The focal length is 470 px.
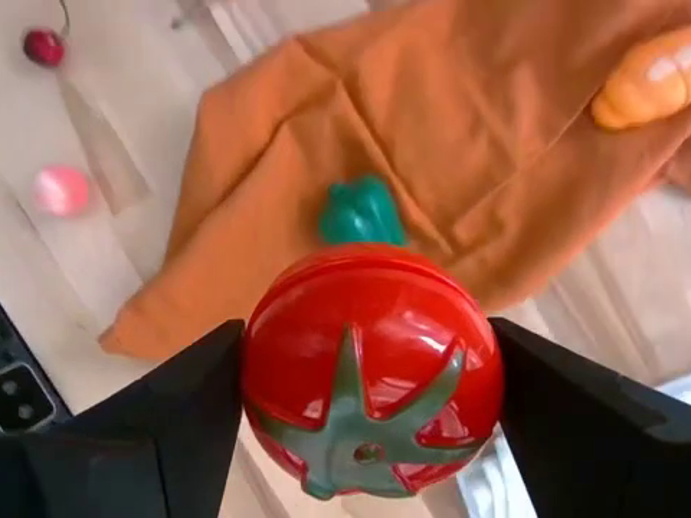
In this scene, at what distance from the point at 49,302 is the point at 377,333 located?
311mm

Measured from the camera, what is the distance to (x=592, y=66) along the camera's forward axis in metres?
0.277

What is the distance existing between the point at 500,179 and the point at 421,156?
5.5 cm

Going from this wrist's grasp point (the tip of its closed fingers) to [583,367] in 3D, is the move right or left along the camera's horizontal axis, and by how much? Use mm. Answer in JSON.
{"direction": "right", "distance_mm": 34}

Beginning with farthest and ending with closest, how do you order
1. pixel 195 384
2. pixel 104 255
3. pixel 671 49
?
pixel 104 255 > pixel 671 49 > pixel 195 384

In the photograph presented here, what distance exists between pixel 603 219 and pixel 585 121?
6.2cm

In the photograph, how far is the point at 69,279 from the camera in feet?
1.015

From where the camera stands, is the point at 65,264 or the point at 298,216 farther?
the point at 65,264

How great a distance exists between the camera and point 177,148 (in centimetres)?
30.1

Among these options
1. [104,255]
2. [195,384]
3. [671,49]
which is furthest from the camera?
[104,255]

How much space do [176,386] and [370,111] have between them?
0.244m

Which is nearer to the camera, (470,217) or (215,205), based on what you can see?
(215,205)

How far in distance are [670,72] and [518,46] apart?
3.23 inches

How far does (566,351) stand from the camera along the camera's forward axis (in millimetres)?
88

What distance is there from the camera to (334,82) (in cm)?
27.9

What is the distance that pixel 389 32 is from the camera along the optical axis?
282 millimetres

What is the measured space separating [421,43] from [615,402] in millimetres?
267

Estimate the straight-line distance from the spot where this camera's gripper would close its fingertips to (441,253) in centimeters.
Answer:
19.9

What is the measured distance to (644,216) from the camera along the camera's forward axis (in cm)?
30.7

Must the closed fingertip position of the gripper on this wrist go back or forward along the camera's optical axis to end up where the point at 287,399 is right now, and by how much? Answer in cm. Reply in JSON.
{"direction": "back", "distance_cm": 2.4}

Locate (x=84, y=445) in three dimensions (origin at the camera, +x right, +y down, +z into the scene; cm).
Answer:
(-2.7, 1.9, 4.7)

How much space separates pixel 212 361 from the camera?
82 mm

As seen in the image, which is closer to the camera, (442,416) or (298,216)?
(442,416)

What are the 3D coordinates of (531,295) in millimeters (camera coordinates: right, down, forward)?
(122, 24, 312)

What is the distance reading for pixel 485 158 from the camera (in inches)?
11.80

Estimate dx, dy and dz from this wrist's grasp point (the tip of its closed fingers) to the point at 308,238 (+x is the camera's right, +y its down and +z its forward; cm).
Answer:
(-2.9, -3.1, 17.7)

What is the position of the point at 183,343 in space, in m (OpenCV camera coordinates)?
(-0.099, 0.052, 0.283)
